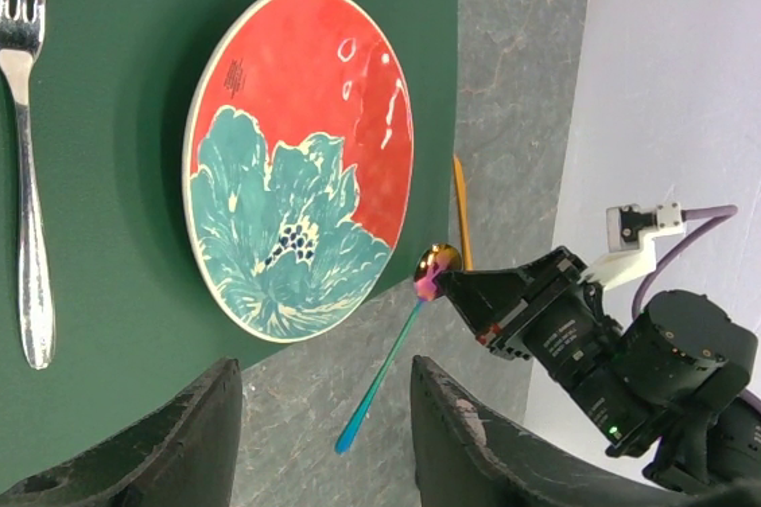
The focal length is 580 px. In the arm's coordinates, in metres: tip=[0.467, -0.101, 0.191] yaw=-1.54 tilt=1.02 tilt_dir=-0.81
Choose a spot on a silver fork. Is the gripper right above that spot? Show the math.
Silver fork: pixel (10, 27)
Going straight down, the gripper lands at: (18, 268)
Offset right in the picture ≈ 0.009 m
Offset up in the picture ≈ 0.099 m
Picture right, in the arm's axes = (cos(yaw), sin(yaw)) = (cos(-1.54), sin(-1.54)) = (0.031, -1.000)
Picture up, in the arm's axes = (-sin(yaw), cos(yaw)) = (1.000, 0.031)
Move = offset right · picture right + offset up · picture up = 0.009 · (0.031, -1.000) + 0.099 · (1.000, 0.031) = (0.099, -0.006) m
New position = tip + move = (0.467, -0.101) + (0.099, -0.006) = (0.566, -0.107) m
Distance to move = √(0.099² + (-0.006)²) = 0.099 m
Lined up (within 0.02 m)? 0.099 ≥ 0.02, so no
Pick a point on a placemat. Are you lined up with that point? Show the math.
Placemat: pixel (138, 20)
Going straight down, the gripper lands at: (18, 268)
Offset right in the picture ≈ 0.070 m
Offset up in the picture ≈ 0.109 m
Picture right, in the arm's axes = (cos(yaw), sin(yaw)) = (cos(-1.54), sin(-1.54)) = (0.031, -1.000)
Picture up, in the arm's axes = (-sin(yaw), cos(yaw)) = (1.000, 0.031)
Move = offset right · picture right + offset up · picture up = 0.070 · (0.031, -1.000) + 0.109 · (1.000, 0.031) = (0.111, -0.067) m
New position = tip + move = (0.467, -0.101) + (0.111, -0.067) = (0.578, -0.168) m
Distance to move = √(0.111² + (-0.067)²) = 0.130 m
Lined up (within 0.02 m)? 0.130 ≥ 0.02, so no
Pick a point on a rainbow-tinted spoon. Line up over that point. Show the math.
Rainbow-tinted spoon: pixel (442, 257)
Going straight down, the gripper lands at: (18, 268)
Offset right in the picture ≈ 0.359 m
Offset up in the picture ≈ -0.056 m
Picture right, in the arm's axes = (cos(yaw), sin(yaw)) = (cos(-1.54), sin(-1.54)) = (0.031, -1.000)
Picture up, in the arm's axes = (-sin(yaw), cos(yaw)) = (1.000, 0.031)
Move = offset right · picture right + offset up · picture up = 0.359 · (0.031, -1.000) + (-0.056) · (1.000, 0.031) = (-0.045, -0.361) m
New position = tip + move = (0.467, -0.101) + (-0.045, -0.361) = (0.422, -0.462) m
Distance to move = √((-0.045)² + (-0.361)²) = 0.364 m
Already lined up (within 0.02 m)? 0.364 ≥ 0.02, so no
